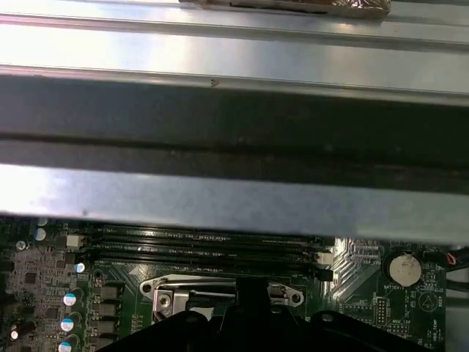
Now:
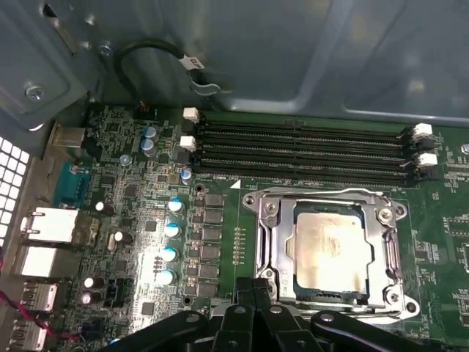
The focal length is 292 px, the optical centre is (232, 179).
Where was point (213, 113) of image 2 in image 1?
hidden
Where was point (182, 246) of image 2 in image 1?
[82, 333]
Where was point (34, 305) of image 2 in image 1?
out of view
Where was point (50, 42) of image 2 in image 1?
out of view
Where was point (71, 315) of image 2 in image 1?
out of view
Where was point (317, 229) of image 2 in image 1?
hidden
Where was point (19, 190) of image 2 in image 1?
out of view
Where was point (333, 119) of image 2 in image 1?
hidden
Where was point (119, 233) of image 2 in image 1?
[14, 331]
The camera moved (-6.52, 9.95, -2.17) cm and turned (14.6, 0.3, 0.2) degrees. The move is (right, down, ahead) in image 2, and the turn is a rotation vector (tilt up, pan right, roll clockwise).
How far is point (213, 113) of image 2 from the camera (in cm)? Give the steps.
Match in image 1: hidden, so can't triangulate
Depth by eye ≈ 20.0 cm
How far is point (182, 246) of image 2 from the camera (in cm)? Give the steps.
Match in image 1: (82, 333)
Lens distortion: small
Without the rotation = (82, 333) rotated by (-14.6, -0.3, -0.2) degrees = (51, 447)
Disparity in y = 447 - 246 = 201 px
Pixels from centre = 447 - 179 = 268 px
Depth = (focal length · move down - pixels from centre · move ahead) / disparity = (292 · 9.95 - 268 · (-2.17)) / 201 = (2905.4 - (-581.56)) / 201 = 3486.96 / 201 = 17.3 cm
